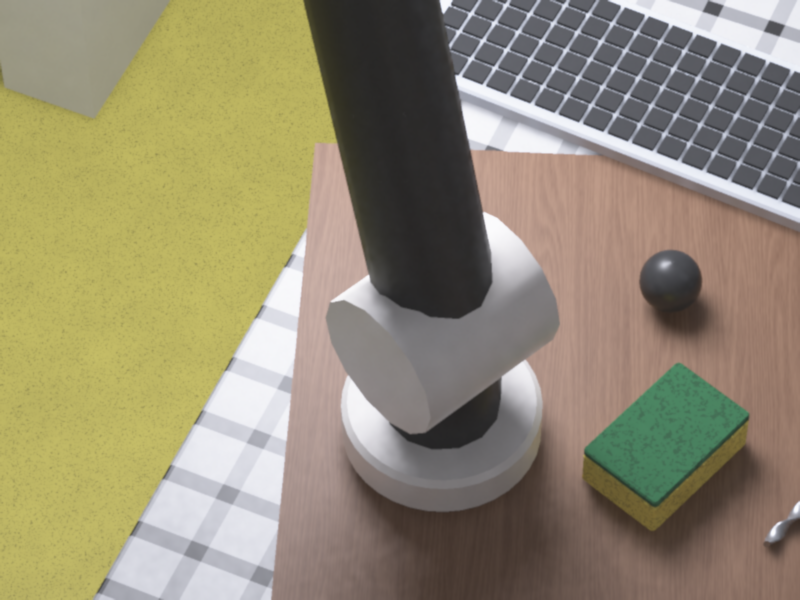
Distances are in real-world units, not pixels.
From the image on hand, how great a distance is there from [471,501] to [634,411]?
0.122m

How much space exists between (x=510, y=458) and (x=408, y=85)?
324 mm

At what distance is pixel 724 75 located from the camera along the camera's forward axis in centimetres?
232.9

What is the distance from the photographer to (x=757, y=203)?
2265 millimetres

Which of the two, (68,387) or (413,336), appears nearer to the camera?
(413,336)

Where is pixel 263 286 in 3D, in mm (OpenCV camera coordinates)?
(-137, -14, 3290)

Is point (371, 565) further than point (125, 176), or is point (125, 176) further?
point (125, 176)

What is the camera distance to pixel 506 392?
214.5 cm

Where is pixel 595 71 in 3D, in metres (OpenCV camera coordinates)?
(0.139, -0.163, 2.332)

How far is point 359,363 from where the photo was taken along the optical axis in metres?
2.069

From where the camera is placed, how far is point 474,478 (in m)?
2.107

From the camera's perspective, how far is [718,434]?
2.125 m

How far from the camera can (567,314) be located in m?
2.226

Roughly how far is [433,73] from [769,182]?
0.442m

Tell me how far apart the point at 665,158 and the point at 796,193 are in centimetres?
9.5

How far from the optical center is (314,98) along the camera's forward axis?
135.20 inches
